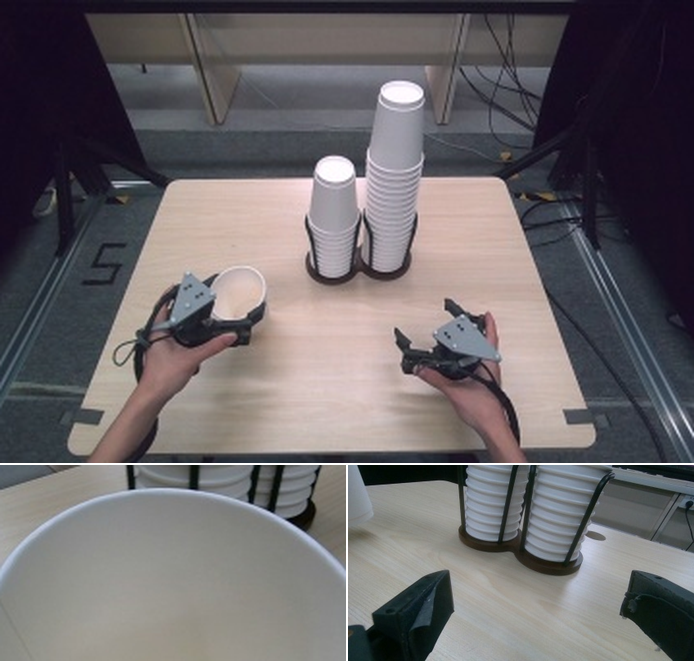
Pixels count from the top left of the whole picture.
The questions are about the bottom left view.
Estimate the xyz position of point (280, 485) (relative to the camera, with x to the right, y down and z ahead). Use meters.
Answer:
(0.091, -0.066, 0.314)

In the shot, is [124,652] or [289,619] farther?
[124,652]

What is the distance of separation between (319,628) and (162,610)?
0.166ft

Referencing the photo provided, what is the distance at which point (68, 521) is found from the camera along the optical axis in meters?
0.09

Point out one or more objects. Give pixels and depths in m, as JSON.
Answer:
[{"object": "cup", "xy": [188, 638], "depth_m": 0.128}]

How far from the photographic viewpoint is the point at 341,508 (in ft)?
1.30

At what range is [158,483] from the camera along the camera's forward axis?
24.9 centimetres

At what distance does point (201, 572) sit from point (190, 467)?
0.13 meters

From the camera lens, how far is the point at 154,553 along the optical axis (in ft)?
0.34

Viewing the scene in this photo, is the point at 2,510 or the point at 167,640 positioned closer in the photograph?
the point at 167,640

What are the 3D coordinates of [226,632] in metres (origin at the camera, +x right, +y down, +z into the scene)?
(0.017, 0.022, 0.116)

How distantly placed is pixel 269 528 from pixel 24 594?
62mm

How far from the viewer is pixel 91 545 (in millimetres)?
94

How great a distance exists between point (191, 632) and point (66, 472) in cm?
39.2

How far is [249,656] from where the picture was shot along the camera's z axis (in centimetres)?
11.0

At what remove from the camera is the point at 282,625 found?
96mm

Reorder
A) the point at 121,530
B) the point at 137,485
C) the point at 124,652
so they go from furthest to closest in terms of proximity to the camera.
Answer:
the point at 137,485 > the point at 124,652 > the point at 121,530

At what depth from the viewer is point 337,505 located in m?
0.40
